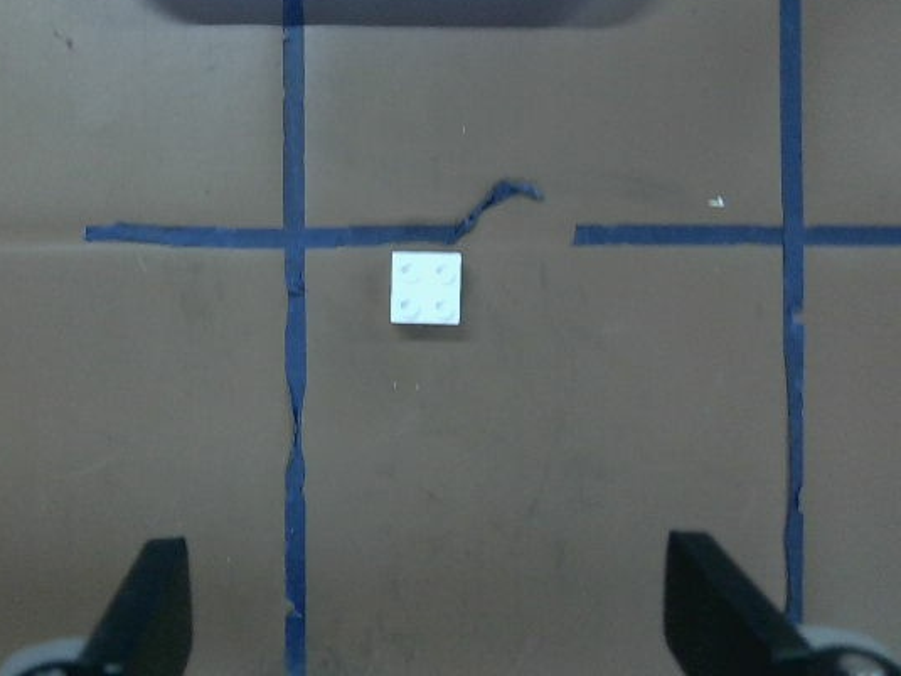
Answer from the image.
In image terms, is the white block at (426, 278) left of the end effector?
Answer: no
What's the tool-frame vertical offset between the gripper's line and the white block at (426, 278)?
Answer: up: 32 millimetres
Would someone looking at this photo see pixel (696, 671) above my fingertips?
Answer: no
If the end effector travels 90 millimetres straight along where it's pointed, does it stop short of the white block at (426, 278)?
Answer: yes
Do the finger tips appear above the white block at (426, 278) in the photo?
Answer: no
